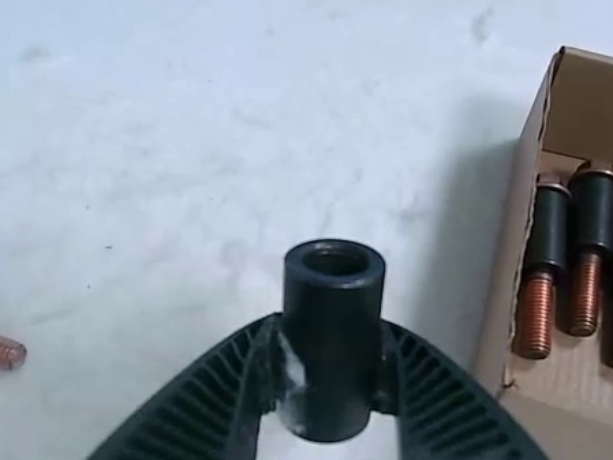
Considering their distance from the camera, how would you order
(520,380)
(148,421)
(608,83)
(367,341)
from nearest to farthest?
(148,421), (367,341), (520,380), (608,83)

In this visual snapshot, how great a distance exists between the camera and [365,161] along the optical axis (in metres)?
0.261

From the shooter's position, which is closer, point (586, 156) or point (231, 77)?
point (586, 156)

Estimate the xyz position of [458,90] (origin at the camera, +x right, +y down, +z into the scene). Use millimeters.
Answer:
(72, -66, 289)

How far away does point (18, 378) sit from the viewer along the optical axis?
0.204 m

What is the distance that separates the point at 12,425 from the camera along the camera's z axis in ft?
0.641

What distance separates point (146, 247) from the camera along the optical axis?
0.769 ft

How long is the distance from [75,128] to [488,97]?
0.604ft

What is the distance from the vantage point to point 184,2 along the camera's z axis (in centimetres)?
32.6

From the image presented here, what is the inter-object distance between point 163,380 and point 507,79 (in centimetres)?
20.8

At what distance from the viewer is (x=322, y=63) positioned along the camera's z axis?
0.299m

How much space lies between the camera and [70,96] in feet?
0.929

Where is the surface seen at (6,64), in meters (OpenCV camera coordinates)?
(-0.136, -0.075, 0.295)

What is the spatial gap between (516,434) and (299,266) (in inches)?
2.00

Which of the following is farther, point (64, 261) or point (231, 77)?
point (231, 77)

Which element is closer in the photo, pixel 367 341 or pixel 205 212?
pixel 367 341

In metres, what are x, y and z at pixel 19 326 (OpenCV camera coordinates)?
(-0.096, 0.033, 0.215)

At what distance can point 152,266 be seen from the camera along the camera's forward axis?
0.229 metres

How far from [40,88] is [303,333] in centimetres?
21.9

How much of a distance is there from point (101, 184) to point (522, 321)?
0.169 metres

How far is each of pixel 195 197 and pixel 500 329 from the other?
0.434ft

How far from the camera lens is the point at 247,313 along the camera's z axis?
21.7cm

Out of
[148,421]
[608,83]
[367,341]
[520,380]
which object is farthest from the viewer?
[608,83]
